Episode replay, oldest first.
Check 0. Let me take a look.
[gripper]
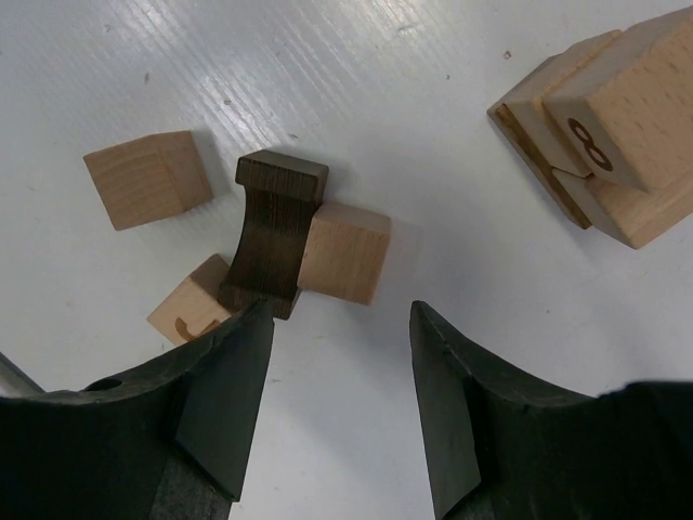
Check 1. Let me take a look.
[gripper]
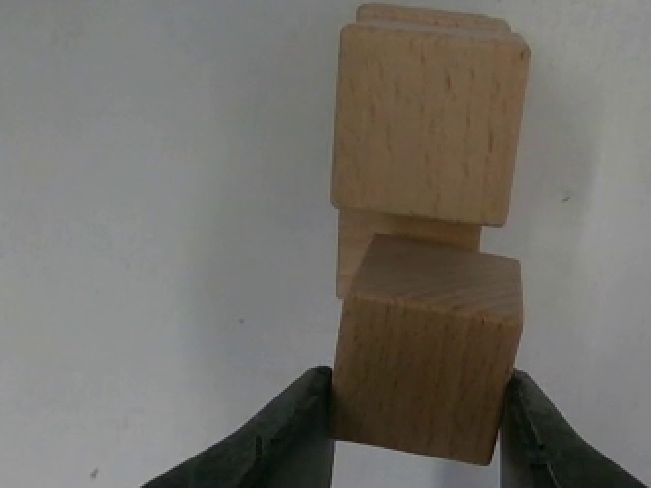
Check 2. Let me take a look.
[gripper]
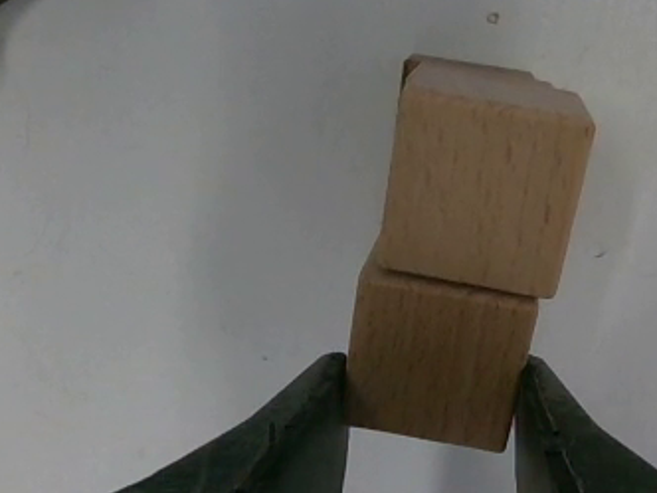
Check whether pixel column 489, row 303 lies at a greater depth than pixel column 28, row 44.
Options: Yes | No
No
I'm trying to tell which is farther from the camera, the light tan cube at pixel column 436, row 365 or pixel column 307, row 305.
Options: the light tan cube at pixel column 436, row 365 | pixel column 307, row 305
pixel column 307, row 305
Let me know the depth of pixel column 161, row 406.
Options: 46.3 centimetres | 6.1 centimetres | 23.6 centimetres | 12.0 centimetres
23.6 centimetres
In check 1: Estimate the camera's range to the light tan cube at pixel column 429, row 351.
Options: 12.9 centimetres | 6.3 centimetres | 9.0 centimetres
12.9 centimetres
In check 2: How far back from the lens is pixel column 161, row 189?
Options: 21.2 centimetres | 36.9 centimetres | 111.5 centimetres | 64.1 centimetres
21.2 centimetres
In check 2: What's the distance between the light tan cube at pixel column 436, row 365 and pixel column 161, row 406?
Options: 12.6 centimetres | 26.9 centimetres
12.6 centimetres
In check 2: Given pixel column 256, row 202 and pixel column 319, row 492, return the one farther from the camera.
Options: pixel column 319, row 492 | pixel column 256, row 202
pixel column 256, row 202
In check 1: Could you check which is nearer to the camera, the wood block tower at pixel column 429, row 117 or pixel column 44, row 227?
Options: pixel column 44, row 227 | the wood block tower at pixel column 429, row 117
the wood block tower at pixel column 429, row 117
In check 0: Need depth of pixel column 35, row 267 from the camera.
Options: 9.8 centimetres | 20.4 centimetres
20.4 centimetres
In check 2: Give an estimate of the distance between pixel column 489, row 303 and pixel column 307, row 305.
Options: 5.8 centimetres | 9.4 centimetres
9.4 centimetres
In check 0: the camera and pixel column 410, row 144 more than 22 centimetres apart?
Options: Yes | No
No
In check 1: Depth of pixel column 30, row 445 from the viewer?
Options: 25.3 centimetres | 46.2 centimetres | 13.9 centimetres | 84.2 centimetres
25.3 centimetres
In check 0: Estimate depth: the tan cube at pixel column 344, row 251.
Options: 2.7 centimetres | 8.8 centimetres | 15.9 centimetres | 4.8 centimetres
15.9 centimetres
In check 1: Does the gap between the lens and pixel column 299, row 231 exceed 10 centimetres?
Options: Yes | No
Yes
